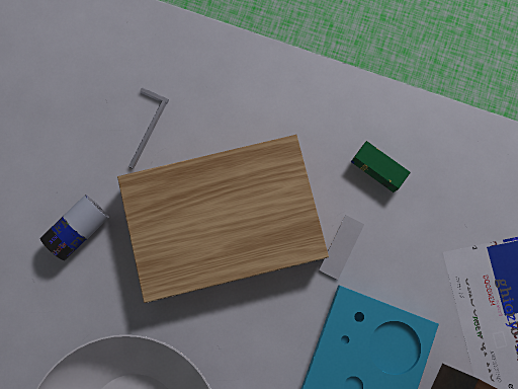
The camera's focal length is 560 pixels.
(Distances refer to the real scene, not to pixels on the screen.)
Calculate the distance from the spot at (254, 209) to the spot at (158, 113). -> 5.9 inches
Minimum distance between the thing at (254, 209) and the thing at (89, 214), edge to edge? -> 0.8 inches
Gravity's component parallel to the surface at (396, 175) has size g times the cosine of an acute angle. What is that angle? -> 90 degrees
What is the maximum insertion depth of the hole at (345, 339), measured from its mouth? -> 0.2 inches
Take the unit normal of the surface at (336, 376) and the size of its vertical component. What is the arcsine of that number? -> 90 degrees
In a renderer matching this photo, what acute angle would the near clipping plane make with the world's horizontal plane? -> 9 degrees
